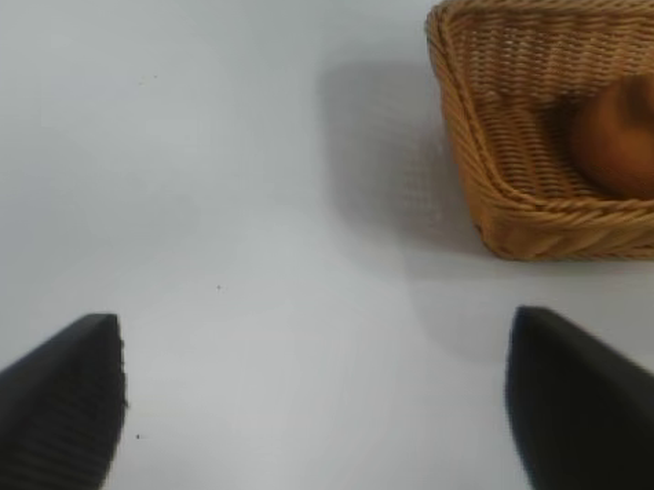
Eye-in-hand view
What's the camera depth reading for the orange at (635, 138)? Measure in inches. A rough figure will do.
Answer:
18
need distance the basket at (470, 153) to the orange at (635, 138)
Measure in inches. A rough figure will do.
Answer:
5
Report the point-to-point distance between the spot at pixel (510, 175) and the spot at pixel (28, 362). Measure in inches. A rough figure will do.
Answer:
16
Ranking the spot at pixel (572, 260) and the spot at pixel (402, 92) by distance from the camera, which comes out farther?
Answer:
spot at pixel (402, 92)
